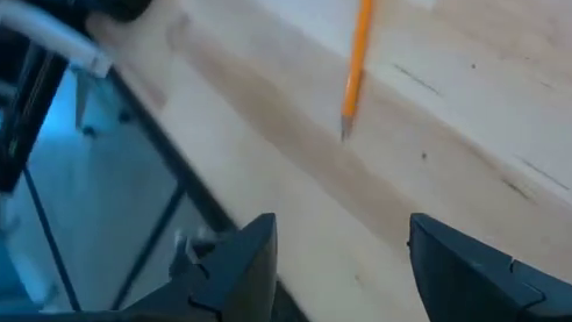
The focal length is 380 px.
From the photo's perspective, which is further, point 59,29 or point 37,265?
point 37,265

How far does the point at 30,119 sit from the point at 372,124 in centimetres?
51.3

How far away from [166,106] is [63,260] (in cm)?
201.8

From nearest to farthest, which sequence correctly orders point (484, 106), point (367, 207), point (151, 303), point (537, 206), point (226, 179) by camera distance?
point (151, 303) → point (537, 206) → point (484, 106) → point (367, 207) → point (226, 179)

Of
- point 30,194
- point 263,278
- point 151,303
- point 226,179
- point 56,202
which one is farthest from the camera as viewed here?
point 30,194

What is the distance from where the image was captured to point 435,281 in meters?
0.09

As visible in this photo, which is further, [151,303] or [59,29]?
[59,29]

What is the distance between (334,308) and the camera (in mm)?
220

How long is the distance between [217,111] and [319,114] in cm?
10.2

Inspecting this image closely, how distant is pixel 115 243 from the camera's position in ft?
5.55

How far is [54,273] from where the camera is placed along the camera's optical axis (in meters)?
2.14

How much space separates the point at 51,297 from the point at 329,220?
239.0 centimetres

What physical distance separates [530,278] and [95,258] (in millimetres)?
2003

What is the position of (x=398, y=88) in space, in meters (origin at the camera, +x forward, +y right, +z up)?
(0.214, 0.065, 0.041)

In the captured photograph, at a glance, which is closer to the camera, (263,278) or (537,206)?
(263,278)

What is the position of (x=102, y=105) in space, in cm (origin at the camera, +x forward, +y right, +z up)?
(44.9, -20.8, 6.4)

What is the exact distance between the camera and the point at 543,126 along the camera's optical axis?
16.5cm

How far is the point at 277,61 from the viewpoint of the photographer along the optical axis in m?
0.28

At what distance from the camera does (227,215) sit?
0.29 meters

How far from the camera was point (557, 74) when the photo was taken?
16.4cm

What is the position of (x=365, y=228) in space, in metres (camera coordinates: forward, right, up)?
(0.214, 0.046, -0.039)

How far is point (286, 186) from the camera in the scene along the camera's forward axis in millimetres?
257

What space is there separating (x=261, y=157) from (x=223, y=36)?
0.388 ft
